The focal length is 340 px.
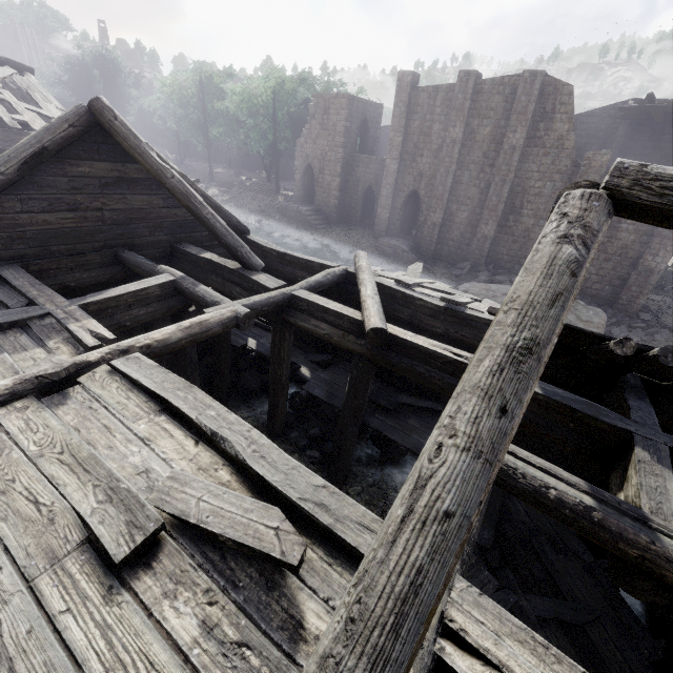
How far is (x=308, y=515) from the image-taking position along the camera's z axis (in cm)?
312

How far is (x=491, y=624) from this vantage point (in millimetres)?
2557

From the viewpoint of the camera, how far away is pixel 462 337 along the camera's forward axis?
8367 millimetres

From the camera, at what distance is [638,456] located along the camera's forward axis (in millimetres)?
4422

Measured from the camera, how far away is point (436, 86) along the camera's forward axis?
2494 centimetres

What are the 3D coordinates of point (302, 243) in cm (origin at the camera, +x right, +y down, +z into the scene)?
(-311, -848, 3066)

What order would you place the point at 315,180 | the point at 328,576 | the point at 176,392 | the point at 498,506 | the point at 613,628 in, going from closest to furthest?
the point at 328,576
the point at 176,392
the point at 613,628
the point at 498,506
the point at 315,180

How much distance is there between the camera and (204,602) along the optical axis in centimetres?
251

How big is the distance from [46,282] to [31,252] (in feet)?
2.17

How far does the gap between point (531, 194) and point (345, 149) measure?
16.9 metres

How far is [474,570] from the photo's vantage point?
6965mm

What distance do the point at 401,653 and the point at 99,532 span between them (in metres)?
2.49

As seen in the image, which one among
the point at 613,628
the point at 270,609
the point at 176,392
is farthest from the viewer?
the point at 613,628

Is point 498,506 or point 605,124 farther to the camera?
point 605,124

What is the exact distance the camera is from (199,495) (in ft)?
10.3

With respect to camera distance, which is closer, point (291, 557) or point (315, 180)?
point (291, 557)

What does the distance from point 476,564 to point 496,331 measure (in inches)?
272

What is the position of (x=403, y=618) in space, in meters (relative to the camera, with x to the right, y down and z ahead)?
(0.33, 1.39, 1.66)

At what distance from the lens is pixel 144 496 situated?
3.14 m

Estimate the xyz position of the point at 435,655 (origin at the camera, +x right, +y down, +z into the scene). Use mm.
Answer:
(698, 2243, 2365)

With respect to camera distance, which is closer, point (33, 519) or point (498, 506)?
point (33, 519)

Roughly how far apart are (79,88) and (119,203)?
181 ft

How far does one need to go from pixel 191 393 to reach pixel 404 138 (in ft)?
97.6
